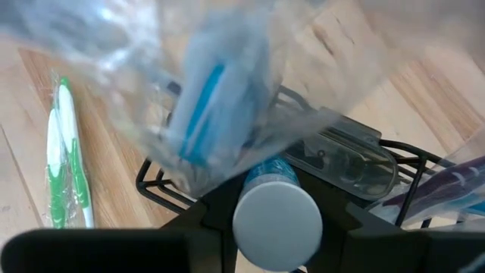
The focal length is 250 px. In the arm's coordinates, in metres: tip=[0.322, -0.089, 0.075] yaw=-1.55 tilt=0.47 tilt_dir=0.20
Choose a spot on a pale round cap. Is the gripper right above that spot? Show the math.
Pale round cap: at (276, 218)
Spot straight below the gripper: (266, 179)
Gap right in the image ~ 0.003 m
Gap up in the image ~ -0.008 m
Image right, in the arm's axes = (cos(yaw), sin(yaw)) = (cos(-1.55), sin(-1.55)) = (0.021, -1.000)
Image up, in the arm's axes = (-sin(yaw), cos(yaw)) = (1.000, 0.021)
Move = gap right * image right + gap up * image up = 0.003 * (0.021, -1.000) + (-0.008) * (1.000, 0.021) = (-0.008, -0.003) m
Goal = tip + move = (0.322, -0.089) + (-0.008, -0.003) = (0.314, -0.092) m
Distance to move = sqrt((-0.008)**2 + (-0.003)**2) = 0.009 m
Lined up (within 0.02 m)? 0.009 < 0.02, so yes
